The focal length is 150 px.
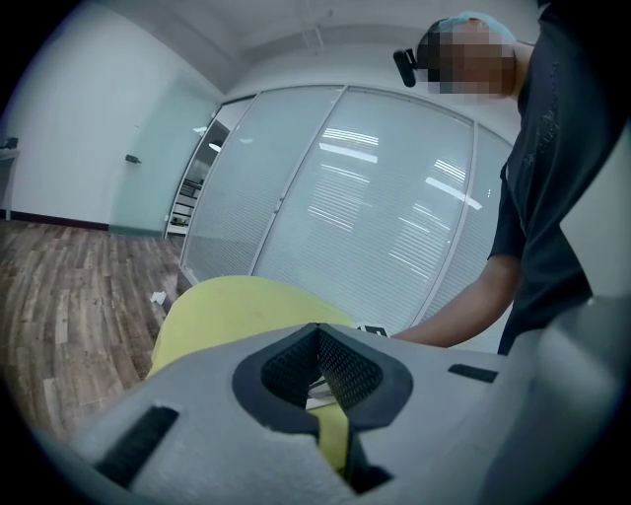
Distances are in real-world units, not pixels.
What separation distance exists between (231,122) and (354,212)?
2746 mm

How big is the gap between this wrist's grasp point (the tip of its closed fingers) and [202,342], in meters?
0.365

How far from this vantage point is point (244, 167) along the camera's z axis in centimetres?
114.8

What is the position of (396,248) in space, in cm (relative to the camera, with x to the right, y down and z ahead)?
(45.3, -1.7, 77.8)

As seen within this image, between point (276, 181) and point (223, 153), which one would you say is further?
point (223, 153)

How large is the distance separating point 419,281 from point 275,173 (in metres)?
1.210

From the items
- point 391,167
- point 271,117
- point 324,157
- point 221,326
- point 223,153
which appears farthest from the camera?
point 223,153

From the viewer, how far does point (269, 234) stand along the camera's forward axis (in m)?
1.022

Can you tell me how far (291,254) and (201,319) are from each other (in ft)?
2.209

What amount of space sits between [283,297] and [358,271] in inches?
17.29

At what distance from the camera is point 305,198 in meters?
0.956

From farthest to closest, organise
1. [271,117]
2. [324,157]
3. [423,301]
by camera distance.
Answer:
[271,117], [324,157], [423,301]

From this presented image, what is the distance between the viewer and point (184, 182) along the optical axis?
6.003 ft

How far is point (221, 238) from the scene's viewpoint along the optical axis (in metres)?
1.181

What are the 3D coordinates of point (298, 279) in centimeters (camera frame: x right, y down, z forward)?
(-11.7, 18.5, 94.5)

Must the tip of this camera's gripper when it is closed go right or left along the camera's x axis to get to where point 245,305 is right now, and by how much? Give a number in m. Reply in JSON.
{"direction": "left", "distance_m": 0.266}

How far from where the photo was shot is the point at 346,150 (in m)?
0.885

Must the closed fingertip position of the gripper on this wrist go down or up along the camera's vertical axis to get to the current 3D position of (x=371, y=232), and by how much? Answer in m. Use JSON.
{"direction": "up", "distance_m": 0.162}

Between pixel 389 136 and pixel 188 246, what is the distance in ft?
7.011

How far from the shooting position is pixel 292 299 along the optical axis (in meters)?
0.719

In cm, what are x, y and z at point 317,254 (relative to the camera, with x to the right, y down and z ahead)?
(1.0, 2.4, 91.4)

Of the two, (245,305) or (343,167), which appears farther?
(343,167)

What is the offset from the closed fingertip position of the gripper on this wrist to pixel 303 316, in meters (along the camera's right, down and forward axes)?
(-0.066, 0.233, 0.512)

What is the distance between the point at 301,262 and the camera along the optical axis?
946 millimetres

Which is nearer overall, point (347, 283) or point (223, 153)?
point (347, 283)

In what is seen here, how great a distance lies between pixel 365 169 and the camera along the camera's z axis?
0.846 metres

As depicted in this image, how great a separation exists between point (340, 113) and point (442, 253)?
1224 mm
